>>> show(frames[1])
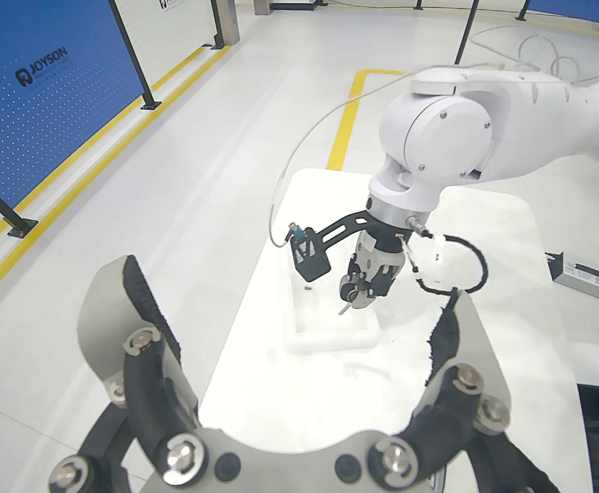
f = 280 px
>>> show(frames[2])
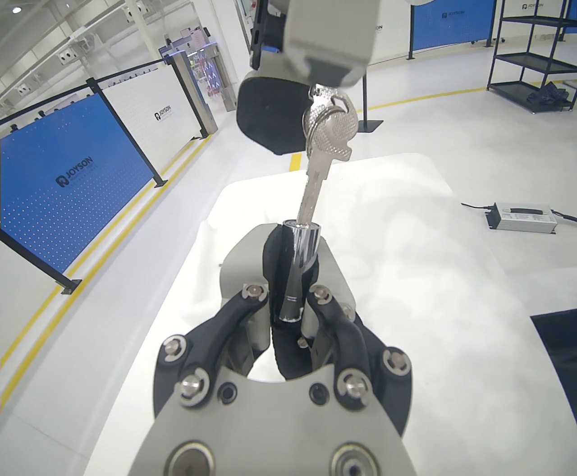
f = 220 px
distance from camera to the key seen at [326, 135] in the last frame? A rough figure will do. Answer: 9 centimetres
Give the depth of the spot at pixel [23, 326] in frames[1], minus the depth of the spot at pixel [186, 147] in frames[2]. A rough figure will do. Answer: -233 centimetres
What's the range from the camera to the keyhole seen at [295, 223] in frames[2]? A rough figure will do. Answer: 10 centimetres
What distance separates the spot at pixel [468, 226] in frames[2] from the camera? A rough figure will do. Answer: 37 centimetres
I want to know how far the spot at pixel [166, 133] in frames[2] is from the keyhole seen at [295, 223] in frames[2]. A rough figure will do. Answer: 346 centimetres
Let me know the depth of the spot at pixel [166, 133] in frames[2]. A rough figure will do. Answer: 286 centimetres
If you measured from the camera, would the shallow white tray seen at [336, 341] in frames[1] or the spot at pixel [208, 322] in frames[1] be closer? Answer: The shallow white tray seen at [336, 341] in frames[1]
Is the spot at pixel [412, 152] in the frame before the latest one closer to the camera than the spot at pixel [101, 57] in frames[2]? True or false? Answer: True
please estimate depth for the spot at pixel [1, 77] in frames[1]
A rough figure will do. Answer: 137 centimetres
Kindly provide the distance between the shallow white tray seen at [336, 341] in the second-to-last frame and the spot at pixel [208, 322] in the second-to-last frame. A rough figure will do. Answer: 88 centimetres
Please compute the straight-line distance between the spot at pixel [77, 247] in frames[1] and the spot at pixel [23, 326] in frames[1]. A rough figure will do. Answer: 48 centimetres
